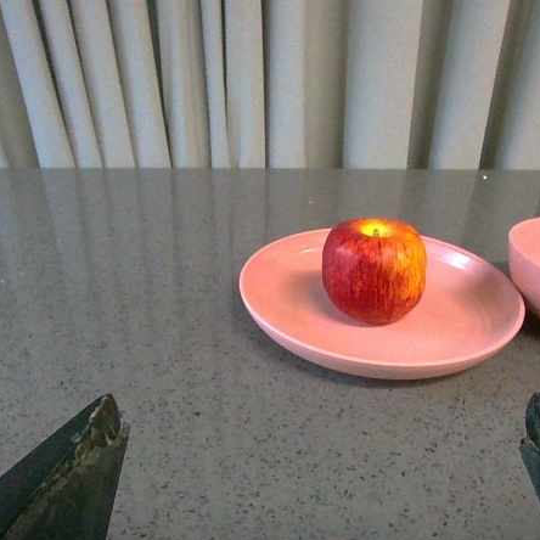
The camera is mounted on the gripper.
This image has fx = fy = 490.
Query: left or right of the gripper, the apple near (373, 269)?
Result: Right, as far as I can tell.
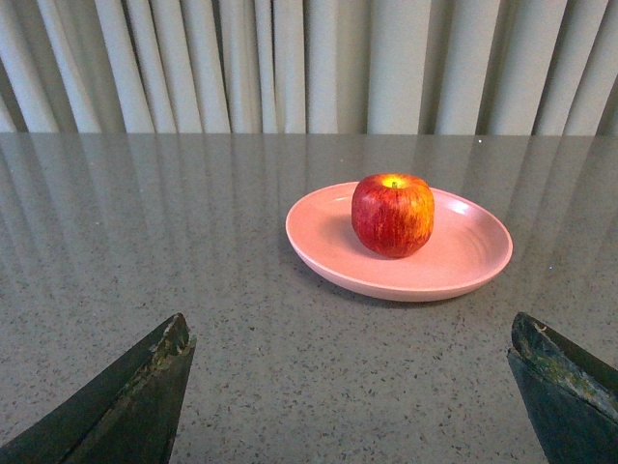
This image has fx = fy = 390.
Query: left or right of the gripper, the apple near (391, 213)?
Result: Right, as far as I can tell.
